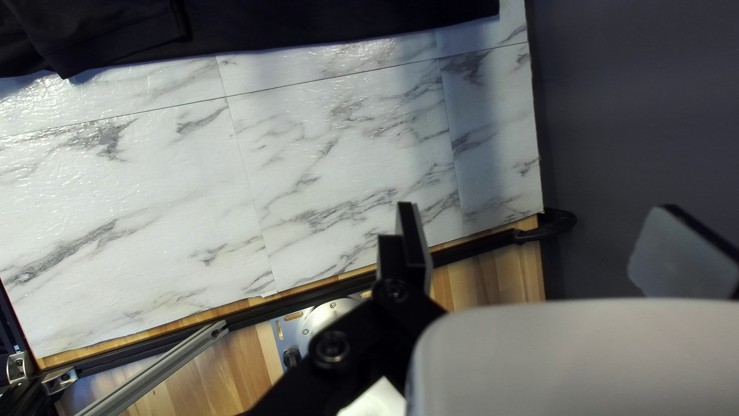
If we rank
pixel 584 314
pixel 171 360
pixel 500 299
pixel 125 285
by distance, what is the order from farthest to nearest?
pixel 500 299
pixel 125 285
pixel 171 360
pixel 584 314

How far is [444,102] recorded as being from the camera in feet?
1.978

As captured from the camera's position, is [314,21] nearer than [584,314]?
No

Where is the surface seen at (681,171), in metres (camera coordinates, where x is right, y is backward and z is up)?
(0.405, -0.506, 0.049)

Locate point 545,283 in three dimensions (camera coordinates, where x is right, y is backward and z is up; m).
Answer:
(0.337, -0.728, -0.130)

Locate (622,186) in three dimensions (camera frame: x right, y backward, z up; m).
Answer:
(0.382, -0.585, 0.035)

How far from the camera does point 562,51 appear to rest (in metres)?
0.609

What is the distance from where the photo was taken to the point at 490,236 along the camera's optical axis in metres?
0.665

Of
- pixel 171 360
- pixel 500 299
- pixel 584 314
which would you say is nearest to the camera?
pixel 584 314

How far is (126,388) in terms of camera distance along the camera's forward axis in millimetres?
432

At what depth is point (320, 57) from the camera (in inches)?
21.34

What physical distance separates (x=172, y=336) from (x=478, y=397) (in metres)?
0.564

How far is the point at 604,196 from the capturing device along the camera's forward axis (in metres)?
0.616

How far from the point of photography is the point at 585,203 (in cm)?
65.1

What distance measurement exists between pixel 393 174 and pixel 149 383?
0.404m

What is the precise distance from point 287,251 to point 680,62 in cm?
54.1

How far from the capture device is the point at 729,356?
0.224 ft

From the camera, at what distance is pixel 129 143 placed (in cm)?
49.6

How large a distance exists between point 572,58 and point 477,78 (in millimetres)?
139

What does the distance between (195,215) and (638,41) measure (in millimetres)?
607

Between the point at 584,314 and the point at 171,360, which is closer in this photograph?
the point at 584,314

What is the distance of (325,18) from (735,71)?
46.7 cm

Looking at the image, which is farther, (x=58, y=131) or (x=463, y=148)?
(x=463, y=148)
